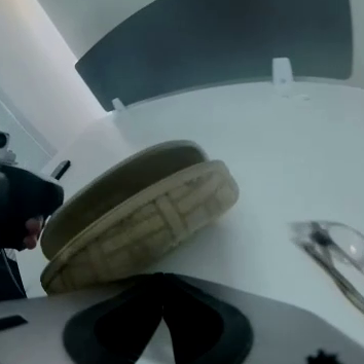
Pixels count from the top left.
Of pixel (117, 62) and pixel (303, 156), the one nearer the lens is pixel (303, 156).
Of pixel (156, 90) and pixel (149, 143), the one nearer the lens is pixel (149, 143).
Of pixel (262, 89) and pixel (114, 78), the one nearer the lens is pixel (262, 89).
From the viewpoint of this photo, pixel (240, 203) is 150 mm away.
